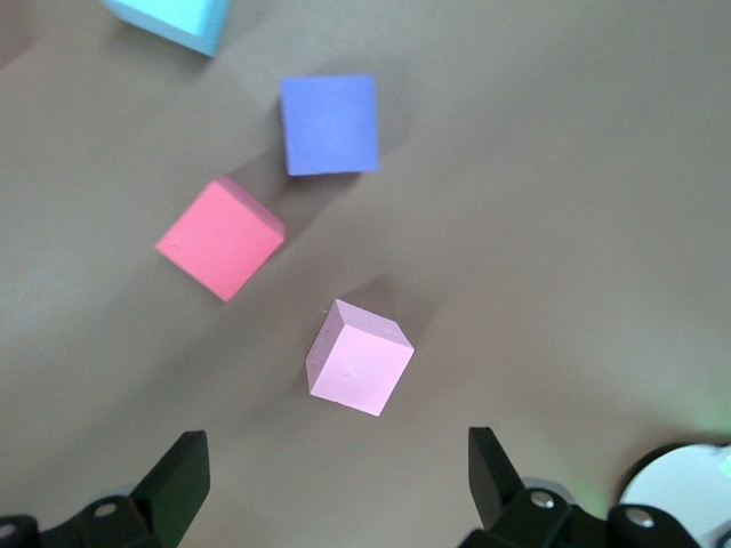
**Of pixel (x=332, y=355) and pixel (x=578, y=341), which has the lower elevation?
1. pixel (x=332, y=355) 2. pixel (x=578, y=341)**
2

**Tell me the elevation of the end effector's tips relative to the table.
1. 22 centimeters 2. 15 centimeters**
1

